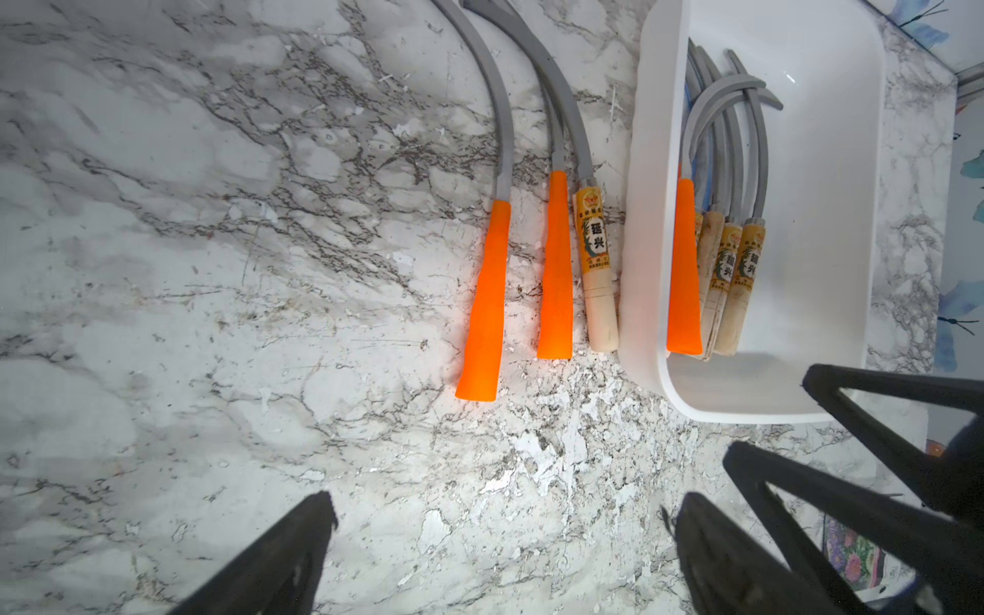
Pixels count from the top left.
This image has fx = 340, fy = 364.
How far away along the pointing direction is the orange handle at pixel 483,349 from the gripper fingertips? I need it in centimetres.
15.5
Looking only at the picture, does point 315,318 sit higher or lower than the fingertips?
higher
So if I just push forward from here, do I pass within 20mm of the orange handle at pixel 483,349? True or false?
false
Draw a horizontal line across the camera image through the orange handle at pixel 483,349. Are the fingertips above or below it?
below
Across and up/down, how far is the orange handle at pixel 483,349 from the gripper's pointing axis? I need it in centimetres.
left: 0.9 and down: 5.0
